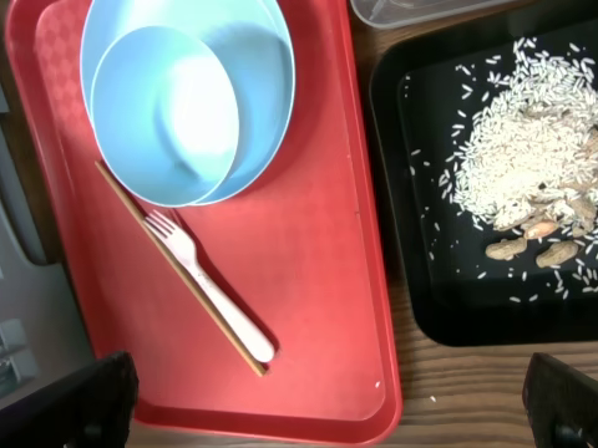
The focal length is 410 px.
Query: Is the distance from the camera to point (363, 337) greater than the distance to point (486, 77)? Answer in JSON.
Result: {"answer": true}
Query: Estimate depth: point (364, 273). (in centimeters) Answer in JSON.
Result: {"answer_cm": 30.1}
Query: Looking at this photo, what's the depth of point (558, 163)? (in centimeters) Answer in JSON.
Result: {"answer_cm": 22.7}
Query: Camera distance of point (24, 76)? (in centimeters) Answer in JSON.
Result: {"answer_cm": 37.1}
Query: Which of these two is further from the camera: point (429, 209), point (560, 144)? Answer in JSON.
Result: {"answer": "point (429, 209)"}
